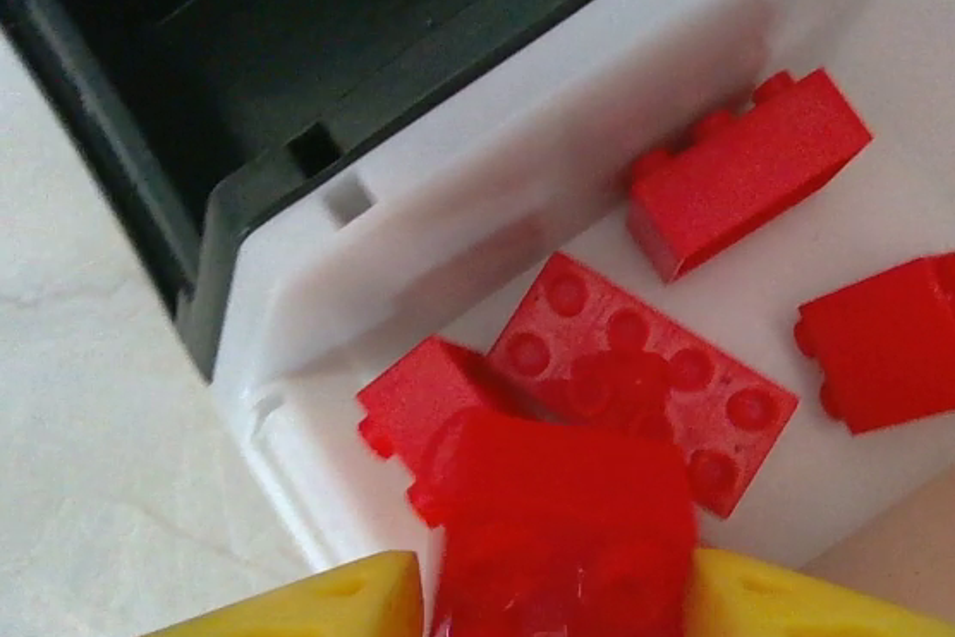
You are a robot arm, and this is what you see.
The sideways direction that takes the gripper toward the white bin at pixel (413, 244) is left.
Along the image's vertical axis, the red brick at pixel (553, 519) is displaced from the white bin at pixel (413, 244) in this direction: down.
